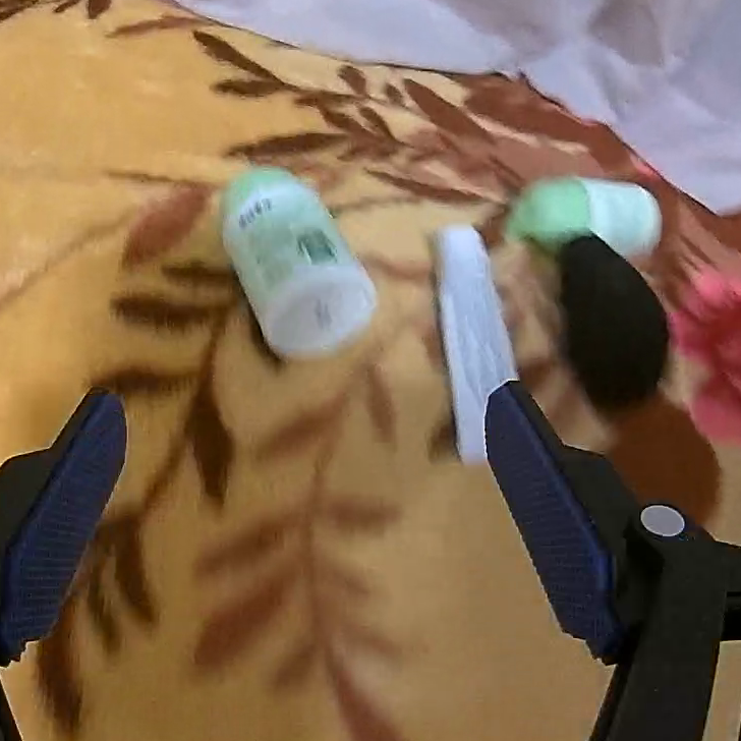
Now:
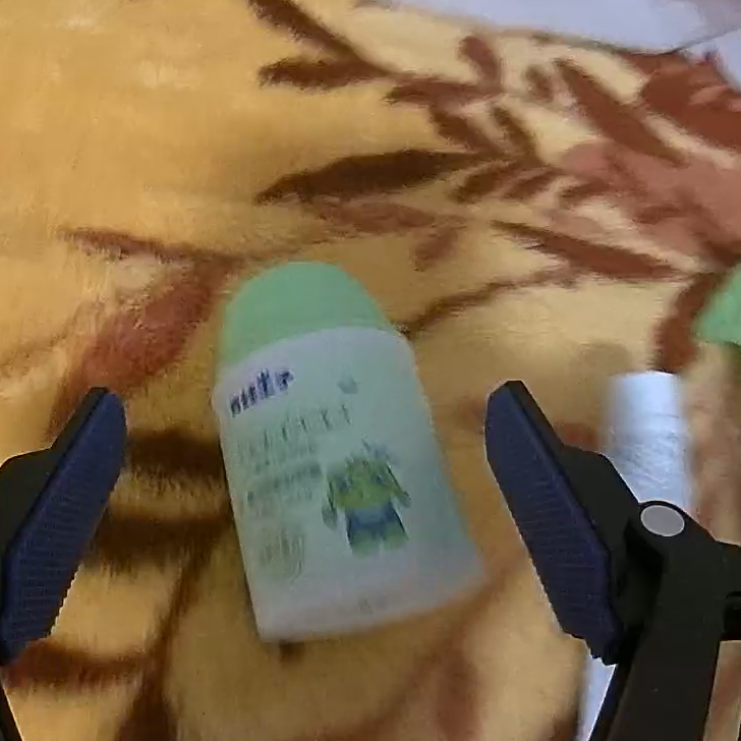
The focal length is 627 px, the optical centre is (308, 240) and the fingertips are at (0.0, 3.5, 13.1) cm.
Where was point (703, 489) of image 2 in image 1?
[511, 309]
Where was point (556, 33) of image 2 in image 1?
[404, 62]
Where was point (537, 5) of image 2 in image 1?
[392, 44]
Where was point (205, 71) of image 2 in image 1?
[177, 84]
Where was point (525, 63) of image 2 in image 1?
[383, 81]
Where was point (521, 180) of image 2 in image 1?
[382, 149]
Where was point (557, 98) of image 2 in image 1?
[404, 102]
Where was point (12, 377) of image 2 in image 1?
[94, 242]
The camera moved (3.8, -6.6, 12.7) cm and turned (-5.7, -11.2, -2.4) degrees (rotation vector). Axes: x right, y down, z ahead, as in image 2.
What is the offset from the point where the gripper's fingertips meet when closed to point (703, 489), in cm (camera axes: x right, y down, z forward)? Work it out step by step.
Same point in image 1: (511, 309)
Lens distortion: too large to triangulate
Depth ≈ 15.4 cm
Right of the camera ≈ 12.2 cm
Down from the camera ≈ 7.7 cm
Offset = (right, down, depth) - fingertips = (12.2, 7.7, 15.4) - (0.0, 3.5, 13.1) = (12.2, 4.2, 2.3) cm
Between the fingers? no
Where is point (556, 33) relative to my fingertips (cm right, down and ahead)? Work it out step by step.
Same point in image 1: (404, 62)
Lens distortion: too large to triangulate
Depth ≈ 29.6 cm
Right of the camera ≈ 12.9 cm
Down from the camera ≈ -10.8 cm
Offset = (right, down, depth) - fingertips = (12.9, -10.8, 29.6) - (0.0, 3.5, 13.1) = (12.9, -14.3, 16.5) cm
Between the fingers? no
